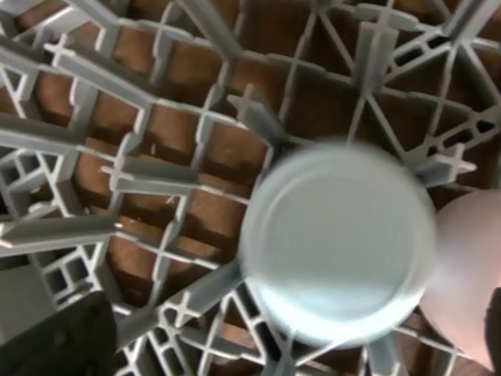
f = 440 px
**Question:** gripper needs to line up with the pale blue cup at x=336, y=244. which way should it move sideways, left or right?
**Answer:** right

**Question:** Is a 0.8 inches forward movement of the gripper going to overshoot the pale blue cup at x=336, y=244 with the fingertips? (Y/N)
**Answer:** N.

